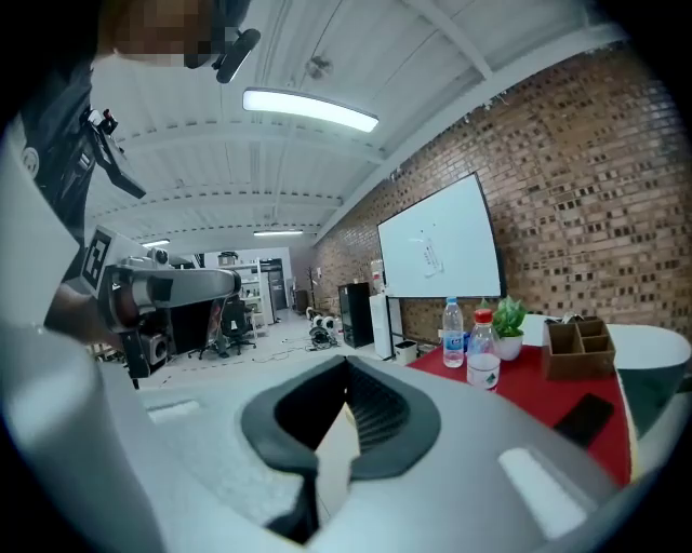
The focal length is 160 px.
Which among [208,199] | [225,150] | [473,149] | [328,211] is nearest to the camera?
[473,149]

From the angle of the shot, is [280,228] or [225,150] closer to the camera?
[225,150]

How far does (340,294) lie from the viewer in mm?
2873

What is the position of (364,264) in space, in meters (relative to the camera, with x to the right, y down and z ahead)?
(0.312, -0.199, 2.861)

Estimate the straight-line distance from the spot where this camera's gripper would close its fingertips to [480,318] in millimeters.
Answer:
282

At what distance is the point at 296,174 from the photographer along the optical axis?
2461mm

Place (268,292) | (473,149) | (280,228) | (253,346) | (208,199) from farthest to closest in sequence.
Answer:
(268,292)
(280,228)
(253,346)
(208,199)
(473,149)

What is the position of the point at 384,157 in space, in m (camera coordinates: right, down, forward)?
(0.558, -1.781, 2.117)

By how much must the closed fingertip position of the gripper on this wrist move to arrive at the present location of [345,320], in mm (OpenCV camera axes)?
(-23, 726, 2665)

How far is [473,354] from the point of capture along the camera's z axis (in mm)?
247

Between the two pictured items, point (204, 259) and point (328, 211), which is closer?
point (328, 211)

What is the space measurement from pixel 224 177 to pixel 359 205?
2.374 m

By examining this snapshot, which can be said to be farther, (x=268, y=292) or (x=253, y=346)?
(x=268, y=292)

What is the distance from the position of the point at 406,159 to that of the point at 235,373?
3.761 meters

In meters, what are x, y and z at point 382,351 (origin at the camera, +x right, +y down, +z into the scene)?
(0.481, 1.049, 2.103)

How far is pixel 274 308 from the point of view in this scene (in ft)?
17.746

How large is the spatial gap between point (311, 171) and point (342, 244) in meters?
1.633

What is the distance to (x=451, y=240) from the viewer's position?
117.4 cm

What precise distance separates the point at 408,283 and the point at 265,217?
3745 mm

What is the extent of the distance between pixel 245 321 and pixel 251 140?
10.153ft

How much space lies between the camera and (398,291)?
1.772 m

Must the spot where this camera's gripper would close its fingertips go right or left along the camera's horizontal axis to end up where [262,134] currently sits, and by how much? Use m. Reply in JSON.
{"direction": "left", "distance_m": 0.947}

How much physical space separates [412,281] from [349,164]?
215.8cm

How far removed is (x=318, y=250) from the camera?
5.083m

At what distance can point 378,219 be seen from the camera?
2407 mm

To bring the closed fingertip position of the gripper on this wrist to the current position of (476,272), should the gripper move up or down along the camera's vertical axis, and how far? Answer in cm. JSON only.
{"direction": "up", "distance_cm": 7.2}

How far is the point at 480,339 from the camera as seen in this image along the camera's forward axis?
24.1 cm
